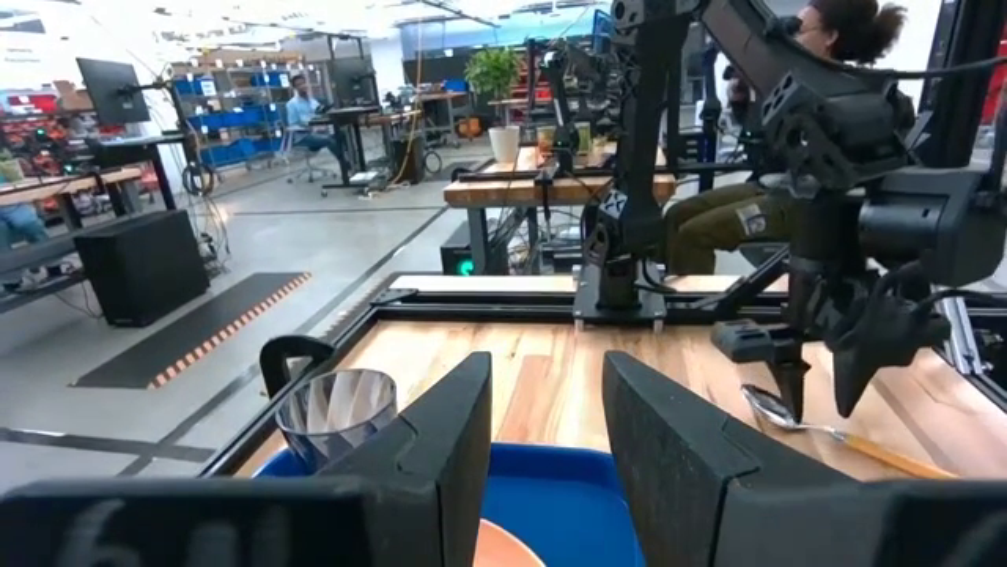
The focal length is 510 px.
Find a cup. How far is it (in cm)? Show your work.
Position in the image: (337, 408)
Opposite edges: (288, 442), (388, 376)
Apparent size = sqrt((388 - 288)**2 + (442 - 376)**2) = 120 px
Real size ~ 9.1 cm
Distance = focal length * real size / apparent size = 510 * 9.1 / 120 = 38.7 cm
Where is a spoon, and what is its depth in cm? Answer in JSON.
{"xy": [763, 400], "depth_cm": 51.8}
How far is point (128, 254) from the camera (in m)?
2.798
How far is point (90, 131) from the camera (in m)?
3.474
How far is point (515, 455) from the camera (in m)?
0.470
